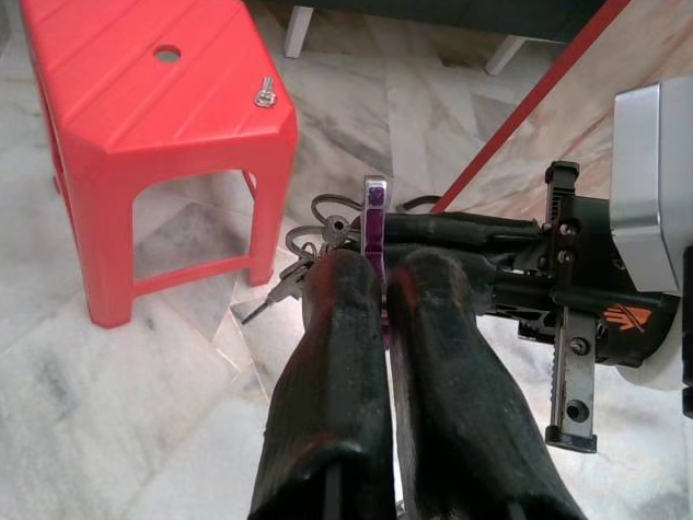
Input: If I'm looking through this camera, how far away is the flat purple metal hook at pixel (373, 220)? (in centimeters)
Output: Maybe 11.4 centimeters.
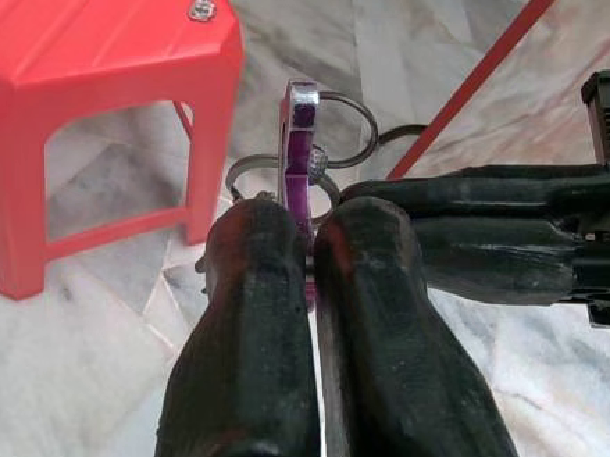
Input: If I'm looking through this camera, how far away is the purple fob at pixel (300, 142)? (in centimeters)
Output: Maybe 11.9 centimeters.
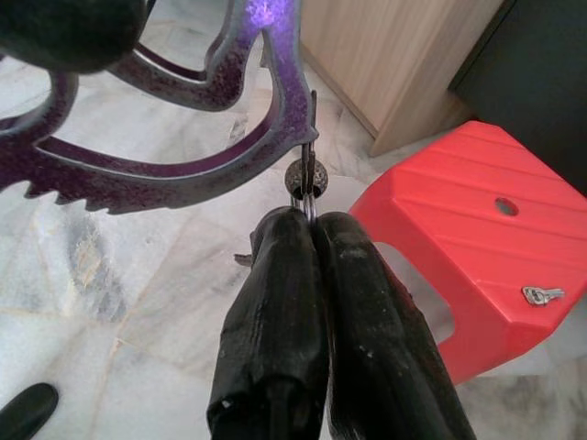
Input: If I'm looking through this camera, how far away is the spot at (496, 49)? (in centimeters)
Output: Maybe 83.9 centimeters.
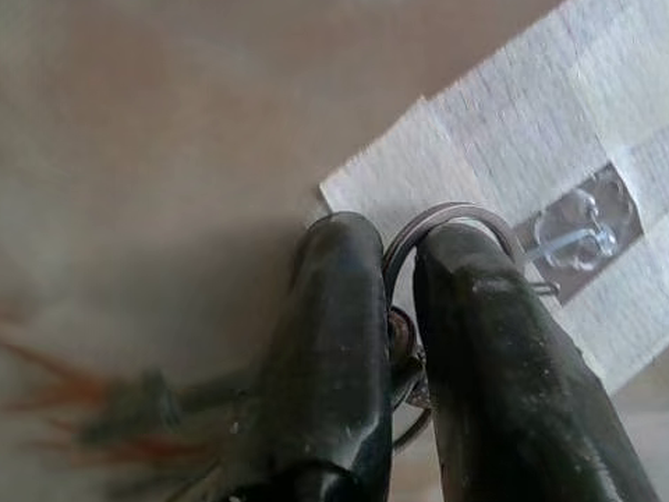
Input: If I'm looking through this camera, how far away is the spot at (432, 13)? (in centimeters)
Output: Maybe 10.7 centimeters.
